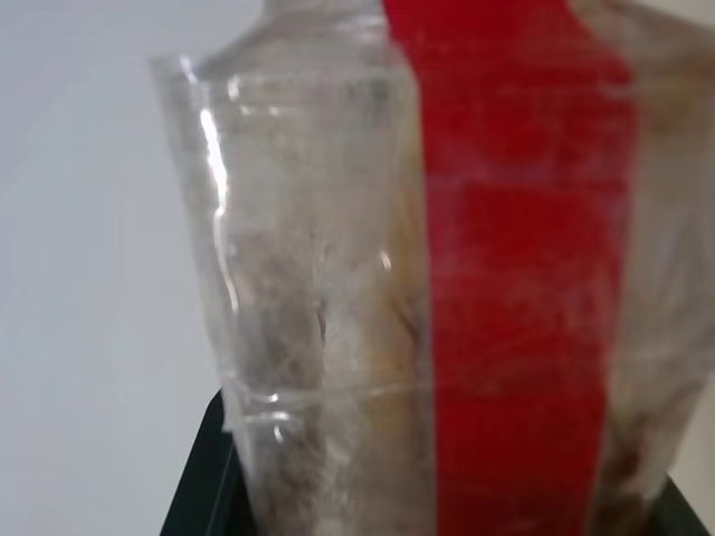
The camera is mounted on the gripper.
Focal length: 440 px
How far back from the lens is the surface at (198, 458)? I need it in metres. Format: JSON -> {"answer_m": 0.068}
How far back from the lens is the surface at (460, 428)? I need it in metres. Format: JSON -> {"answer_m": 0.075}
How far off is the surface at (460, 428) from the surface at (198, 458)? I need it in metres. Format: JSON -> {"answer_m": 0.043}
